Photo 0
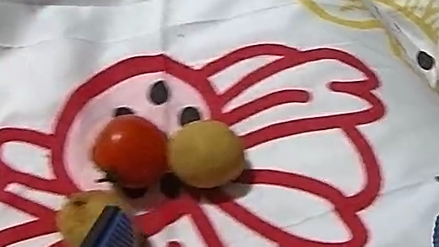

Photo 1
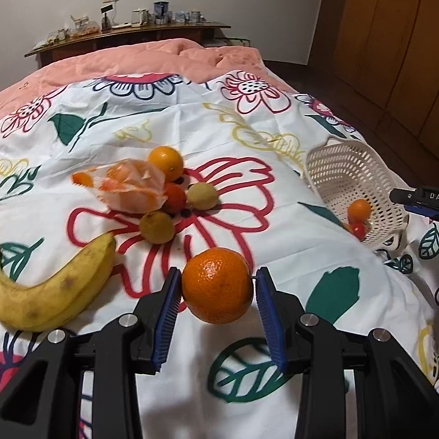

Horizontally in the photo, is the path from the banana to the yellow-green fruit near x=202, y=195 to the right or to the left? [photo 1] right
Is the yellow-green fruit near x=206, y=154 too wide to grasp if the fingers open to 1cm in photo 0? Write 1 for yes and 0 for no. 1
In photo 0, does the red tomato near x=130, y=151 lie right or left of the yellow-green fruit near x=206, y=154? left
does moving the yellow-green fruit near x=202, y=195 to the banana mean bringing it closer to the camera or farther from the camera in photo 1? closer
